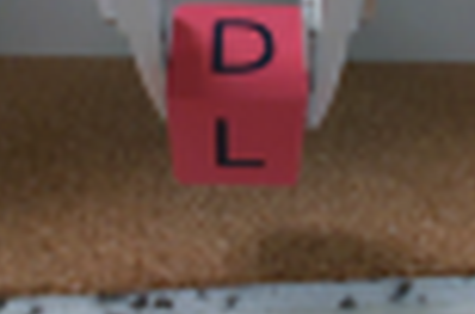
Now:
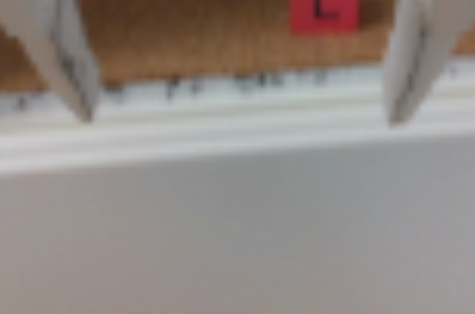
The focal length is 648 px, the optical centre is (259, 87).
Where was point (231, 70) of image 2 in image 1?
[95, 288]
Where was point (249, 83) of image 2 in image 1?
[121, 306]
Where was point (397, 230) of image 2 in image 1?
out of view
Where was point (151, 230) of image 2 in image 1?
out of view
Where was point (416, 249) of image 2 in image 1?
out of view
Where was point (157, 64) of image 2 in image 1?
out of view
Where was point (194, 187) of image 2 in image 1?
out of view
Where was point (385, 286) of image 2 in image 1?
out of view
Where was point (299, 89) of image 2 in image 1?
out of view
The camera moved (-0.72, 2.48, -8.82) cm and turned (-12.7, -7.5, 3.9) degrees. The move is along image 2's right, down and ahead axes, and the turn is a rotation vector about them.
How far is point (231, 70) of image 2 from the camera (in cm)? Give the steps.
Match in image 1: (95, 288)
Lens distortion: small
With the camera's turn undone = (95, 288) rotated by (12.7, 7.5, -3.9) degrees = (196, 143)
Shift in y = 143 - 70 = 73 px
Pixels from centre = 143 - 87 = 56 px
Depth = (focal length · move down - pixels from centre · move ahead) / shift = (648 · 2.48 - 56 · (-8.82)) / 73 = (1607.04 - (-493.92)) / 73 = 2100.96 / 73 = 28.8 cm
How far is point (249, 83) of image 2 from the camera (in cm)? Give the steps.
Match in image 1: (121, 306)
Lens distortion: small
With the camera's turn undone = (121, 306) rotated by (12.7, 7.5, -3.9) degrees = (222, 158)
Shift in y = 158 - 83 = 75 px
Pixels from centre = 158 - 87 = 71 px
Depth = (focal length · move down - pixels from centre · move ahead) / shift = (648 · 2.48 - 71 · (-8.82)) / 75 = (1607.04 - (-626.22)) / 75 = 2233.26 / 75 = 29.8 cm
